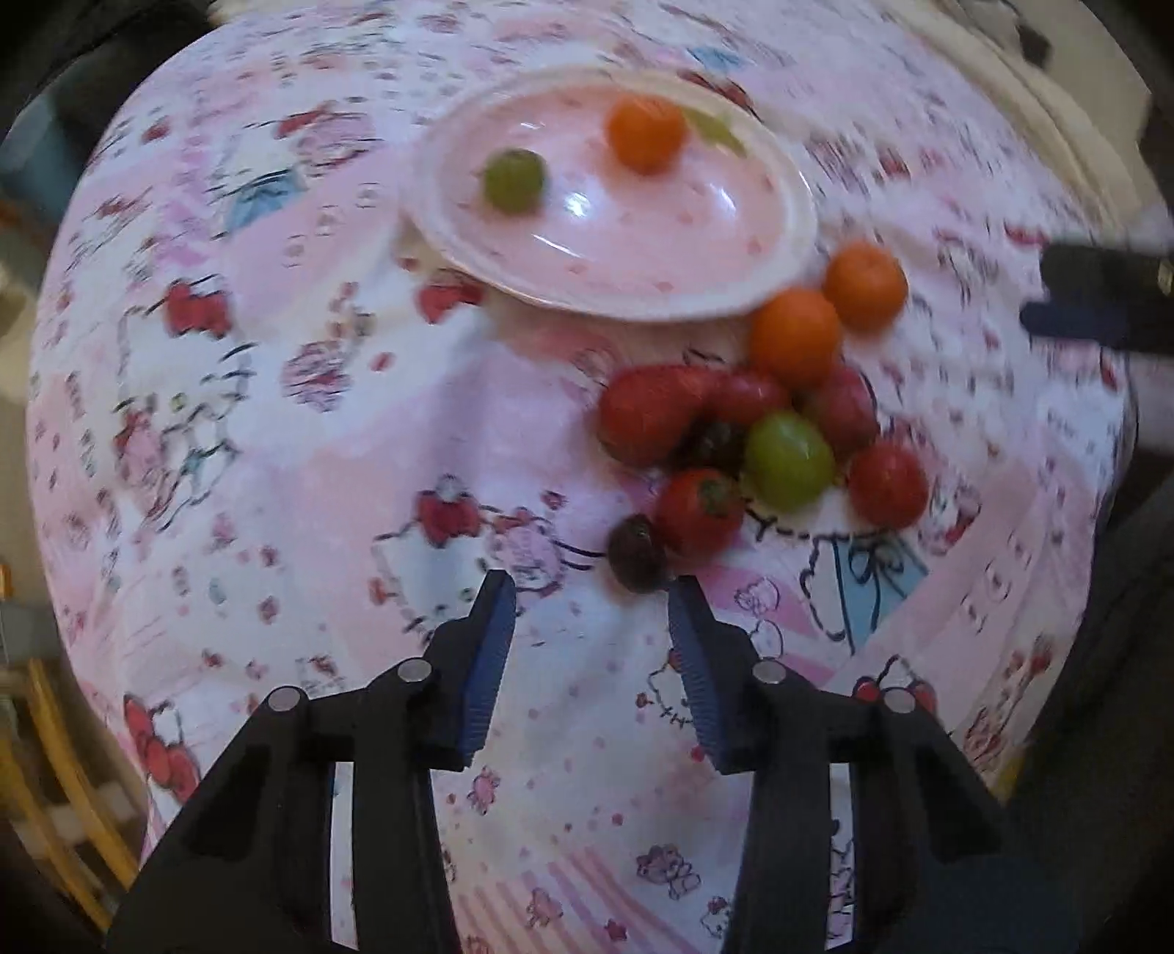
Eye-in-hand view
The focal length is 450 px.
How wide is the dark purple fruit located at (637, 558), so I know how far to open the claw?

~1.8 cm

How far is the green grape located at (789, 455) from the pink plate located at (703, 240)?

~12.0 cm

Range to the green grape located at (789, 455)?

~13.9 cm

